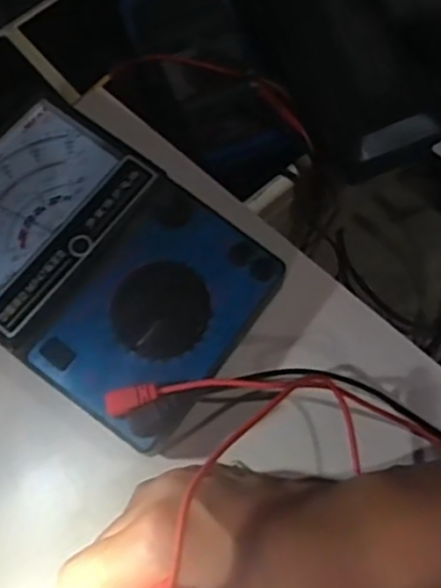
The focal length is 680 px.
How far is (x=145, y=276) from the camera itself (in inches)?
12.96

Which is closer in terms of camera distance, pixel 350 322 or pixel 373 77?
pixel 350 322

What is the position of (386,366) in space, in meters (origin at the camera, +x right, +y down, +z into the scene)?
(0.085, 0.036, 0.353)

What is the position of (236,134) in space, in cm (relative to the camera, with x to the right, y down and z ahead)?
(1.3, -13.0, 54.0)

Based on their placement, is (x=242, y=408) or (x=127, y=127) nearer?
(x=242, y=408)

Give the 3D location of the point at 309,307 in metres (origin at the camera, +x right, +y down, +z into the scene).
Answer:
(0.047, 0.006, 0.362)

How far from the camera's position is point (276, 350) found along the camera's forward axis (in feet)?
1.161

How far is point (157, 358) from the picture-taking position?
1.039 ft

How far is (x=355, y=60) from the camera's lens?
54.5cm

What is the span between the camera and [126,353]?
31.8 cm

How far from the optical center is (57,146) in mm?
350

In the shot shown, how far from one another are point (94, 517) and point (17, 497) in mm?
40

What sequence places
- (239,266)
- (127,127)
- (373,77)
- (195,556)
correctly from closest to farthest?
(195,556), (239,266), (127,127), (373,77)

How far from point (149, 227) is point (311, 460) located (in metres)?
0.136

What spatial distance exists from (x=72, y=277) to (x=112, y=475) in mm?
94

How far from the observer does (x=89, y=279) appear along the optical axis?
0.326m

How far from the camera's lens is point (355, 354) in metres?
0.355

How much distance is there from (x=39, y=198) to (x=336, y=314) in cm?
16.5

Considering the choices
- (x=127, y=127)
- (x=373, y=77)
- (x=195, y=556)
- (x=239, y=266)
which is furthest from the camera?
(x=373, y=77)

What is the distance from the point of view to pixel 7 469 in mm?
348

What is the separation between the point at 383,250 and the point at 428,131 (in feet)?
1.215

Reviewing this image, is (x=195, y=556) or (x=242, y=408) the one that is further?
(x=242, y=408)

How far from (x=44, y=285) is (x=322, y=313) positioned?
142mm
